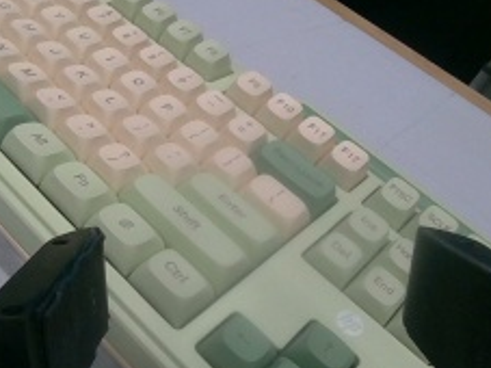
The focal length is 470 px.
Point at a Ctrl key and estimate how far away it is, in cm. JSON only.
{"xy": [167, 280], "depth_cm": 14.4}
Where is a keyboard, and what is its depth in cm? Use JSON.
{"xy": [94, 115], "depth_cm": 18.7}
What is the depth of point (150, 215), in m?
0.16
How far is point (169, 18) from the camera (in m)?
0.24
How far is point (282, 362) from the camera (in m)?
0.14
